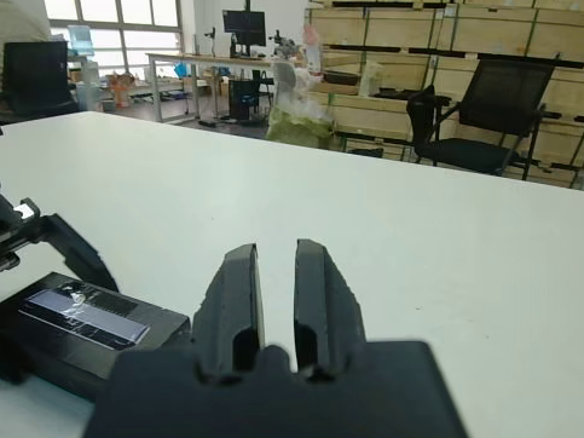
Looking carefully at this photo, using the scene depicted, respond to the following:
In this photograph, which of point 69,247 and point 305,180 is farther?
point 305,180

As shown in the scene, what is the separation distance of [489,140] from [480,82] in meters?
0.355

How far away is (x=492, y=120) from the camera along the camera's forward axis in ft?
7.135

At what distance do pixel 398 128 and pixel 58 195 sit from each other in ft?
8.388

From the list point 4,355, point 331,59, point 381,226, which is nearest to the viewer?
point 4,355

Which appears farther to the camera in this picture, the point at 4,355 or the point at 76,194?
the point at 76,194

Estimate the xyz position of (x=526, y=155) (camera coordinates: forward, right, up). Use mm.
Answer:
(2316, 1447, 385)

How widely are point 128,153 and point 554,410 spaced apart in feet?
2.166

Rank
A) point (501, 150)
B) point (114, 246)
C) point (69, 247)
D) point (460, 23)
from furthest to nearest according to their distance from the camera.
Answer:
point (460, 23) → point (501, 150) → point (114, 246) → point (69, 247)

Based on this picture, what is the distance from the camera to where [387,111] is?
2.713 metres

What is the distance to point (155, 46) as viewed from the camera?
4.812 m

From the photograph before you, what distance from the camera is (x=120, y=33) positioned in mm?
4390

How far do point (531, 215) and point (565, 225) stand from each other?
0.122 ft

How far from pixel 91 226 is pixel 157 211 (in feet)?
0.236

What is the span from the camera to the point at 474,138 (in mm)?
2403

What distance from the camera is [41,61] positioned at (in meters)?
2.060

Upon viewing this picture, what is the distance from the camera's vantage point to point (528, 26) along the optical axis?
232.8 centimetres

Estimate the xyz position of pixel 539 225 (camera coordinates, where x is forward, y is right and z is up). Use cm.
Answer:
(44.0, 29.7, -0.9)

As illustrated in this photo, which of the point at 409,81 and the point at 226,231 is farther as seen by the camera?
the point at 409,81

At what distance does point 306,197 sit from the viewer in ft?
1.570

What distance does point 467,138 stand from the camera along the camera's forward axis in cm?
242.9

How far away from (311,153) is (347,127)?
2.288 m

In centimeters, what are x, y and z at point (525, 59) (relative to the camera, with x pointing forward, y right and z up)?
(237.4, 143.7, 97.1)
